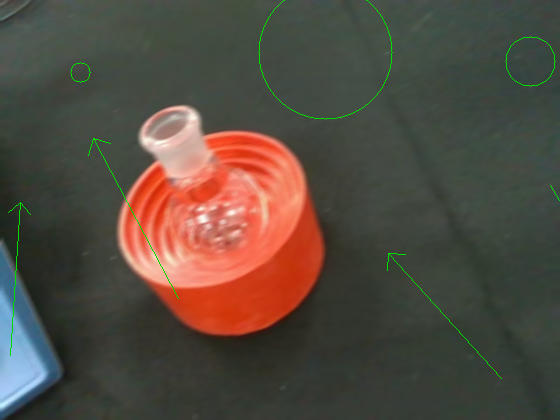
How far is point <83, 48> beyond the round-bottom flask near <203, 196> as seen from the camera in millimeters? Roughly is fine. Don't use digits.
one hundred ninety millimetres
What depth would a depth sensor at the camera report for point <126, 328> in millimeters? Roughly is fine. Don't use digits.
two hundred eighty-six millimetres
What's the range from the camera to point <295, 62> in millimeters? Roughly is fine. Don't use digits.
three hundred seventy-seven millimetres
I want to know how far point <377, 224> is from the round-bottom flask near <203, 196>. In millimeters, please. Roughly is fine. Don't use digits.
ninety-nine millimetres
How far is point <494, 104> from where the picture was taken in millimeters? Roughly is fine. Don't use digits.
three hundred nineteen millimetres
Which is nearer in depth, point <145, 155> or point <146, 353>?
point <146, 353>
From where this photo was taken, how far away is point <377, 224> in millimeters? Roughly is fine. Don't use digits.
two hundred ninety millimetres
